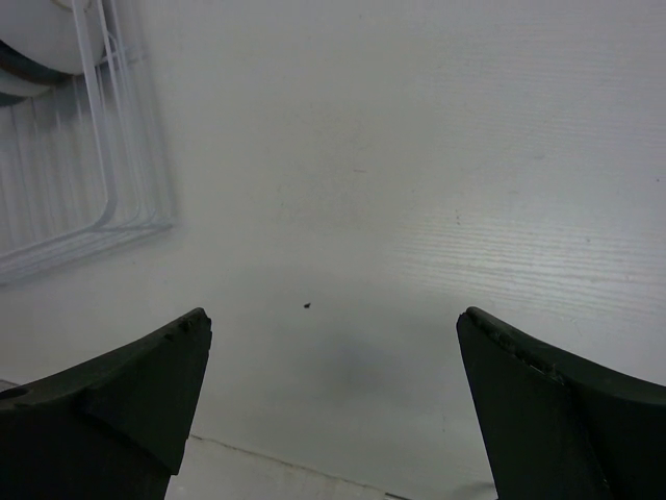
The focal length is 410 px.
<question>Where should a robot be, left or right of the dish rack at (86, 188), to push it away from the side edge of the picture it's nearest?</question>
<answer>left</answer>
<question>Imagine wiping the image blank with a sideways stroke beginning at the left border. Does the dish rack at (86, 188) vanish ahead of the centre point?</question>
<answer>yes</answer>
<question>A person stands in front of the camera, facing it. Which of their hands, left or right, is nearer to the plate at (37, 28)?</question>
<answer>right</answer>
